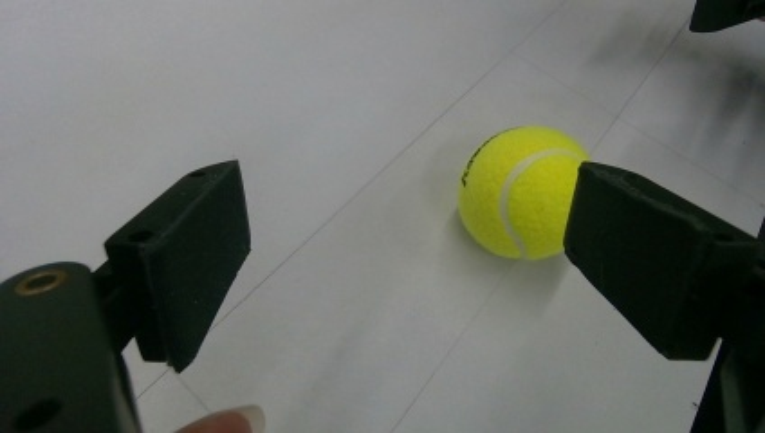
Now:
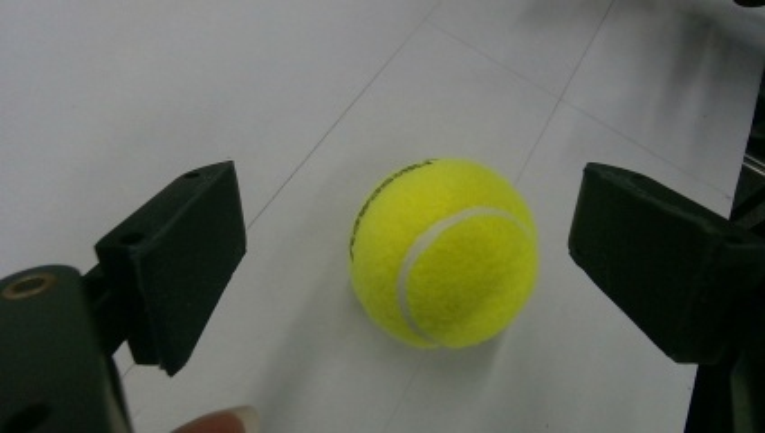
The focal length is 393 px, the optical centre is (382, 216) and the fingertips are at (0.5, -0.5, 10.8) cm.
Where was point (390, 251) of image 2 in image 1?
[498, 171]
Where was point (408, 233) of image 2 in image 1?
[513, 159]
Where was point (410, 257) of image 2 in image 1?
[513, 174]
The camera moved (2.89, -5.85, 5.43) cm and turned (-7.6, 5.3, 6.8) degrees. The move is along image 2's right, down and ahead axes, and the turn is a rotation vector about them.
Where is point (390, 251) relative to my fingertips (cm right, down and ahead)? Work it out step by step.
Same point in image 1: (498, 171)
Lens distortion: small
Without the rotation = (498, 171) rotated by (7.6, -5.3, -6.8) degrees = (453, 107)
Shift in y = 107 - 251 = -144 px
Pixels from centre = 107 - 216 = -109 px
Depth = (focal length · move down - pixels from centre · move ahead) / shift = (393 · (-5.85) - (-109) · 5.43) / (-144) = (-2299.05 - (-591.87)) / (-144) = -1707.18 / (-144) = 11.9 cm
Right of the camera = (x - centre x) · depth / focal length = (390 - 382) · 11.9 / 393 = 0.2 cm
Down from the camera = (y - centre y) · depth / focal length = (251 - 216) · 11.9 / 393 = 1.1 cm
Offset = (right, down, depth) - fingertips = (0.2, 1.1, 11.9) - (0.5, -0.5, 10.8) = (-0.3, 1.6, 1.1) cm
Between the fingers? maybe
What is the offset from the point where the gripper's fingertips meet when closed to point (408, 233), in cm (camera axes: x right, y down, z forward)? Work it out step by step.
Same point in image 1: (513, 159)
Lens distortion: small
Without the rotation = (513, 159) rotated by (7.6, -5.3, -6.8) degrees = (466, 93)
Shift in y = 93 - 233 = -140 px
Pixels from centre = 93 - 216 = -123 px
Depth = (focal length · move down - pixels from centre · move ahead) / shift = (393 · (-5.85) - (-123) · 5.43) / (-140) = (-2299.05 - (-667.89)) / (-140) = -1631.16 / (-140) = 11.7 cm
Right of the camera = (x - centre x) · depth / focal length = (408 - 382) · 11.7 / 393 = 0.8 cm
Down from the camera = (y - centre y) · depth / focal length = (233 - 216) · 11.7 / 393 = 0.5 cm
Offset = (right, down, depth) - fingertips = (0.8, 0.5, 11.7) - (0.5, -0.5, 10.8) = (0.3, 1.0, 0.9) cm
Between the fingers? maybe
